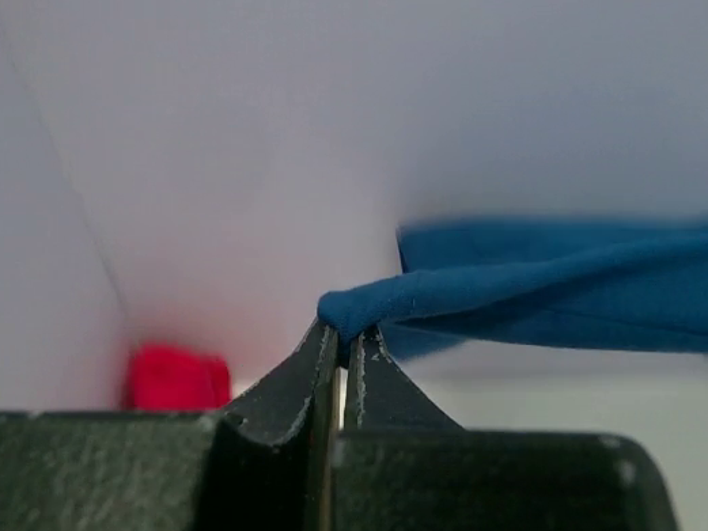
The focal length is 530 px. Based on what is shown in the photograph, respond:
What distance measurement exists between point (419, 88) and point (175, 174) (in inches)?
6.65

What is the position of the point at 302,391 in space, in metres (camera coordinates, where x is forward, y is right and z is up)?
(0.090, -0.009, -0.021)

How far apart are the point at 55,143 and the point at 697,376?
697mm

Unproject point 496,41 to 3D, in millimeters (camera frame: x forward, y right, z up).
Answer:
(291, 79, 125)

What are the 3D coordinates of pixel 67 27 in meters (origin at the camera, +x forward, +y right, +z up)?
(0.275, -0.148, 0.123)

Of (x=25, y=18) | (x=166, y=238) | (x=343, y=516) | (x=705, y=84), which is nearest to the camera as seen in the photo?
(x=343, y=516)

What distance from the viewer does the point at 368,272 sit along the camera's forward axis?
0.449 meters

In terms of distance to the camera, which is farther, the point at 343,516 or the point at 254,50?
the point at 254,50

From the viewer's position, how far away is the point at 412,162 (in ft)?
1.174

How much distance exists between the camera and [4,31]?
10.77 inches

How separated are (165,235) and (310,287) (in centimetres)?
12.7

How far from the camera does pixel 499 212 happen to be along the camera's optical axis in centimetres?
39.9

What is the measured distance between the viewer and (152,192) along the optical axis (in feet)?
1.207

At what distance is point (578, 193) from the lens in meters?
0.387

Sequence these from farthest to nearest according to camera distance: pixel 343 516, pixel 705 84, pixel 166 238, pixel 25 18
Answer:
pixel 166 238 → pixel 705 84 → pixel 25 18 → pixel 343 516

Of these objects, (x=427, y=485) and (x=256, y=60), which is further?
(x=256, y=60)

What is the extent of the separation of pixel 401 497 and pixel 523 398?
603mm

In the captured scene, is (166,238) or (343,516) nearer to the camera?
(343,516)

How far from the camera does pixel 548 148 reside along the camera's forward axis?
35.4cm

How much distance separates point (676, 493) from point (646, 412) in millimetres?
89

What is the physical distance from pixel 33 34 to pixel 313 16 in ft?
0.476

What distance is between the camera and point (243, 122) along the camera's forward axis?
1.072 feet

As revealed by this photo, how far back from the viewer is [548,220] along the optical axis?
1.338 feet
